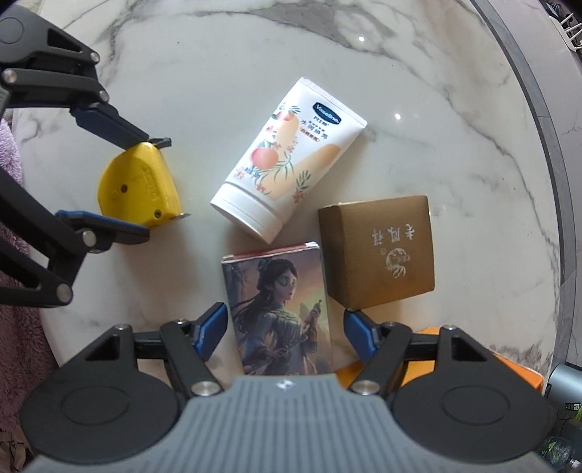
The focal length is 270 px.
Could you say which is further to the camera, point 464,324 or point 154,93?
point 464,324

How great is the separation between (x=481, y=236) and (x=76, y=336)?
349 mm

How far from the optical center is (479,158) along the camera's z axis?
196 mm

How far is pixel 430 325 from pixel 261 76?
0.232 m

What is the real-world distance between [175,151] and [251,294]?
0.344 ft

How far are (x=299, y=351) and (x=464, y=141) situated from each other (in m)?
0.221

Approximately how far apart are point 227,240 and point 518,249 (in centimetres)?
28.3

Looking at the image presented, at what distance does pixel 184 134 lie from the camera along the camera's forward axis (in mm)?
163

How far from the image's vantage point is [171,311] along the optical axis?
16.7cm

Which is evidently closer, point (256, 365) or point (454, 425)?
point (454, 425)

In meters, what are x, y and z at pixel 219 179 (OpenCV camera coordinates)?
(-0.043, -0.042, 0.168)

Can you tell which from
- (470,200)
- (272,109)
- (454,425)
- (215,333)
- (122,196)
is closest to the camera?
(454,425)

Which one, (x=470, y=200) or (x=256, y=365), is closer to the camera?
(x=256, y=365)

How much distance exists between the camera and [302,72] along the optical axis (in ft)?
0.562

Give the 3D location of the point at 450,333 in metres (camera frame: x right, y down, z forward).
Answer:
(0.058, 0.031, 0.080)

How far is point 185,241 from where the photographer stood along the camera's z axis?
0.167 metres

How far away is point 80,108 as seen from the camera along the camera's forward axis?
0.097m

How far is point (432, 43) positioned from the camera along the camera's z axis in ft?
0.611

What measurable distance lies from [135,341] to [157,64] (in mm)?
192

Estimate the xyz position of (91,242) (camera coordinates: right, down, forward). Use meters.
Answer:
(-0.085, -0.001, 0.097)

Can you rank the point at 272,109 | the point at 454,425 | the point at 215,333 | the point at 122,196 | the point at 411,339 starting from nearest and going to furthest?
the point at 454,425 < the point at 411,339 < the point at 215,333 < the point at 122,196 < the point at 272,109

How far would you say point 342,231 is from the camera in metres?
0.137

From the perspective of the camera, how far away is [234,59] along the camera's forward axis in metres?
0.164
